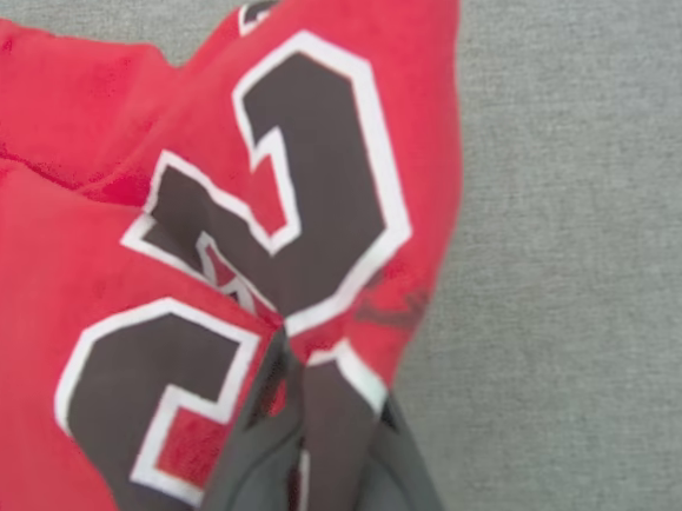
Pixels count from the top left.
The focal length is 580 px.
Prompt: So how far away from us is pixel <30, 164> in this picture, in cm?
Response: About 19.4 cm from the camera.

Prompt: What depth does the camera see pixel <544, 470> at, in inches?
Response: Estimated at 6.8 in.

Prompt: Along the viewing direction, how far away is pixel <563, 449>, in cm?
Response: It's roughly 17.4 cm from the lens.

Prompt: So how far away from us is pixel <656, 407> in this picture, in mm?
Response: Pixel <656, 407> sits about 176 mm away.

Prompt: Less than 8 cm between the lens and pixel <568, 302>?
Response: No.

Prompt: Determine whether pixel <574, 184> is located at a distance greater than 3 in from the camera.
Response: Yes.

